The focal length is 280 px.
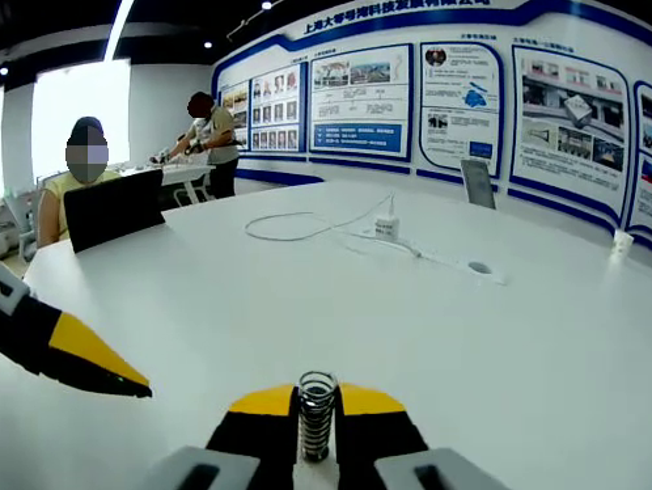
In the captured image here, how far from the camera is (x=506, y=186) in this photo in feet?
5.480

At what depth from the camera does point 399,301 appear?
285 mm

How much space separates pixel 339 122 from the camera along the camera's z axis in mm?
2516

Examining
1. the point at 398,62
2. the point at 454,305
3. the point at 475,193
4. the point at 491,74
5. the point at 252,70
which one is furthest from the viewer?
the point at 252,70

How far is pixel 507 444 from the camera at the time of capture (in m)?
0.113

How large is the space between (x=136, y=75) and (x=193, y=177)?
2.986 meters

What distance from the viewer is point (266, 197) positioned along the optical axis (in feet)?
2.573

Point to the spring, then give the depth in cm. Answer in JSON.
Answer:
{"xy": [316, 414], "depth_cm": 10.2}

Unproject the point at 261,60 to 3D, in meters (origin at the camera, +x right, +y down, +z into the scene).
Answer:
(-0.829, -2.440, 2.977)

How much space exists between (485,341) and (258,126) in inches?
145.67

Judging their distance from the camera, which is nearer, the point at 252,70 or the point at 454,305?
the point at 454,305

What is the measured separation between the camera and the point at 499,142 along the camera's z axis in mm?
1607

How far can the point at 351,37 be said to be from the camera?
2097mm

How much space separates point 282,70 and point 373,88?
52.52 inches

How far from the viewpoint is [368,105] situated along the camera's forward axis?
7.375 feet

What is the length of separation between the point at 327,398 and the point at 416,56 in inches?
96.55

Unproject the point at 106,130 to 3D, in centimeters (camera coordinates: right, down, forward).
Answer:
(-320.7, -174.5, 284.1)
